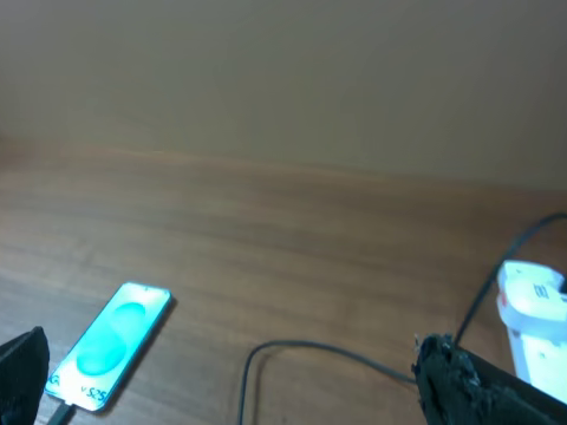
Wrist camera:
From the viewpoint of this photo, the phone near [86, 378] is 35.9 centimeters away.
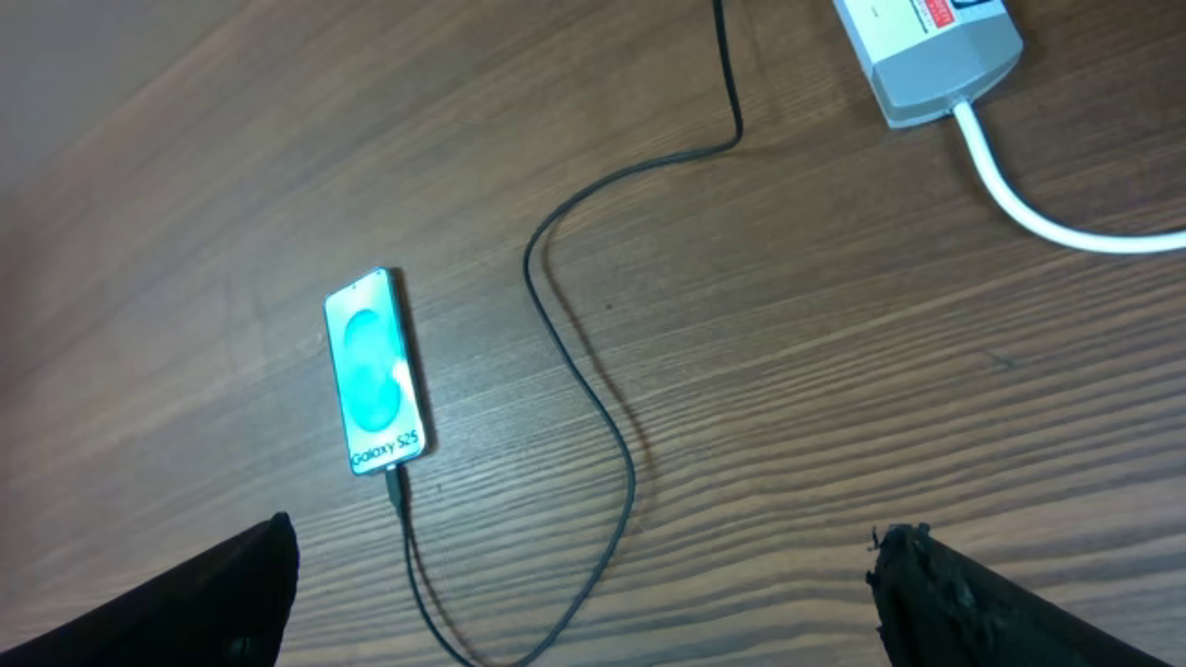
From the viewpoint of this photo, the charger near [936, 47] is 30.3 centimeters away.
